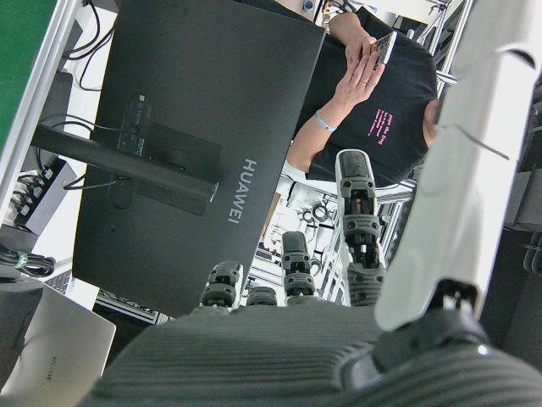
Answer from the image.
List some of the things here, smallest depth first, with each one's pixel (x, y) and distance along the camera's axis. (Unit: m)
- black monitor: [210, 92], 0.599 m
- black cable bundle: [35, 265], 0.660 m
- black power strip: [44, 195], 0.701 m
- silver laptop: [67, 347], 0.744 m
- black cable bundle: [107, 38], 0.747 m

